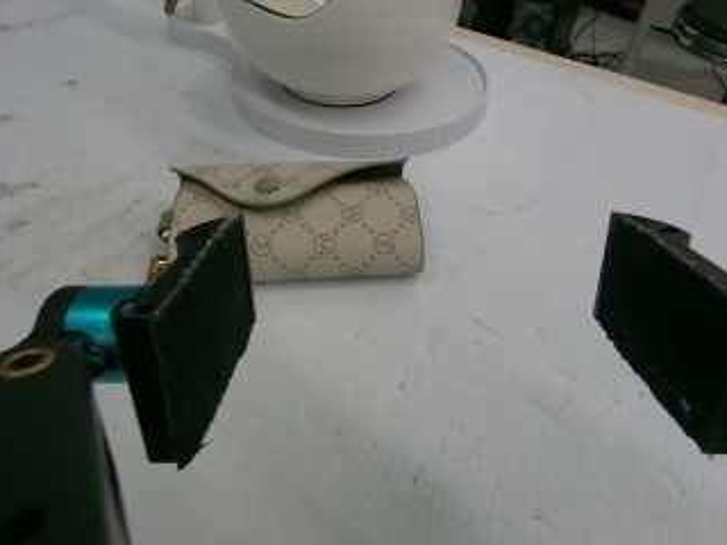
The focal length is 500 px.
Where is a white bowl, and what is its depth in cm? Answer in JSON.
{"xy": [344, 51], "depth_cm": 24.0}
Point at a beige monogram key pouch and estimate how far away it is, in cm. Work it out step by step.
Position in the image: (330, 212)
Edges: (166, 224), (418, 218)
Size in the image = √((418 − 166)² + (224 − 218)²) = 252 px
Physical size ≈ 10.0 cm
Distance = focal length × physical size ÷ size in the image = 500 × 10.0 ÷ 252 = 19.8 cm
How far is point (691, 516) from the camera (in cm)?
14.9
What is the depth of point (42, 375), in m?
0.064
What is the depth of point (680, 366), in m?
0.085
